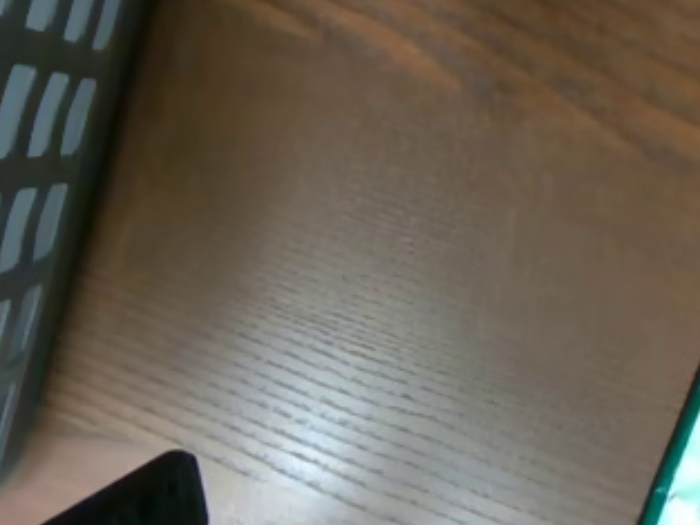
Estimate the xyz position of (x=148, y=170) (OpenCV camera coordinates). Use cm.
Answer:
(-7.8, -3.7, 31.0)

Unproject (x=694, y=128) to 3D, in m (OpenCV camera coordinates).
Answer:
(0.139, -0.054, 0.273)

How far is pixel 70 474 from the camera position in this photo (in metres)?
0.332

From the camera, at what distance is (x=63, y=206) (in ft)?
0.892

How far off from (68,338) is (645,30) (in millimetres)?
266

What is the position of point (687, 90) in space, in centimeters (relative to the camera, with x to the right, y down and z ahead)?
(13.5, -7.0, 27.2)

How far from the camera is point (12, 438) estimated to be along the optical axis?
312 millimetres

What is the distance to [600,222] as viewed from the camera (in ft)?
0.931

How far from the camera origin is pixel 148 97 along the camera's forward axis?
0.306 meters

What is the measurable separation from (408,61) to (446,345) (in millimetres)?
116

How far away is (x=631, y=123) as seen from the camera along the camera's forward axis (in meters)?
0.277

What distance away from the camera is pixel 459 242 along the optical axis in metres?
0.294

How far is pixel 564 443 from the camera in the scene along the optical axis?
29.8 centimetres

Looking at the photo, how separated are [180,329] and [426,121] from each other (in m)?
0.132

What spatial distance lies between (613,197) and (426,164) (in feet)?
0.255

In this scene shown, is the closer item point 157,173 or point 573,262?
point 573,262

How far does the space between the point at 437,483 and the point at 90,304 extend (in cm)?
16.0

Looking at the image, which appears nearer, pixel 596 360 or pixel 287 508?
pixel 596 360

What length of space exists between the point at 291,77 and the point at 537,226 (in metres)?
0.115

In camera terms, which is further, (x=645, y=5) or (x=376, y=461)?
(x=376, y=461)

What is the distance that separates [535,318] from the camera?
0.293m
